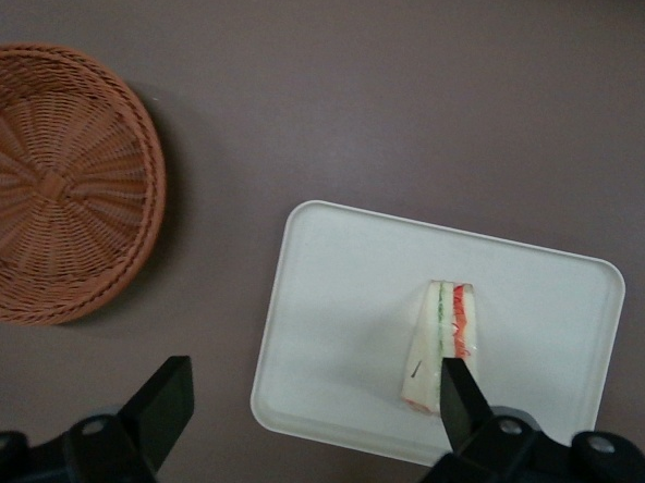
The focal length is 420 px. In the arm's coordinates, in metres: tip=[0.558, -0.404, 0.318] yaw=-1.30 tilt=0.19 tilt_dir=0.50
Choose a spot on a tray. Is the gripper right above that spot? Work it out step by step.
Tray: pixel (339, 321)
Spot straight below the gripper: (351, 277)
Error right in the image ≈ -0.015 m
Error up in the image ≈ -0.050 m
Image right, in the arm's axes = (cos(yaw), sin(yaw)) = (cos(-1.30), sin(-1.30)) = (0.267, -0.964)
Image up, in the arm's axes = (-sin(yaw), cos(yaw)) = (0.964, 0.267)
Move = error right × image right + error up × image up = -0.015 × (0.267, -0.964) + (-0.050) × (0.964, 0.267) = (-0.052, 0.001) m
Goal = tip + move = (0.558, -0.404) + (-0.052, 0.001) = (0.506, -0.403) m
Distance to move = √((-0.052)² + 0.001²) = 0.052 m
Lined up (within 0.02 m)? 0.052 ≥ 0.02, so no
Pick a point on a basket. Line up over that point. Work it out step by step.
Basket: pixel (65, 227)
Spot straight below the gripper: (351, 277)
Error right in the image ≈ -0.324 m
Error up in the image ≈ 0.061 m
Image right, in the arm's axes = (cos(yaw), sin(yaw)) = (cos(-1.30), sin(-1.30)) = (0.267, -0.964)
Image up, in the arm's axes = (-sin(yaw), cos(yaw)) = (0.964, 0.267)
Move = error right × image right + error up × image up = -0.324 × (0.267, -0.964) + 0.061 × (0.964, 0.267) = (-0.028, 0.329) m
Goal = tip + move = (0.558, -0.404) + (-0.028, 0.329) = (0.530, -0.075) m
Distance to move = √((-0.028)² + 0.329²) = 0.330 m
Lined up before the move (within 0.02 m)? 0.330 ≥ 0.02, so no
